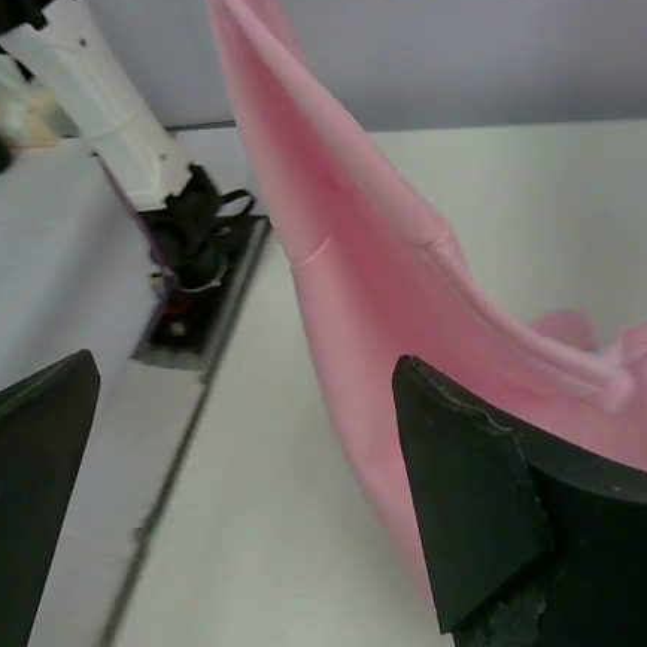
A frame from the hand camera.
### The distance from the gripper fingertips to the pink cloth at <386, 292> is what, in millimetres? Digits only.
117

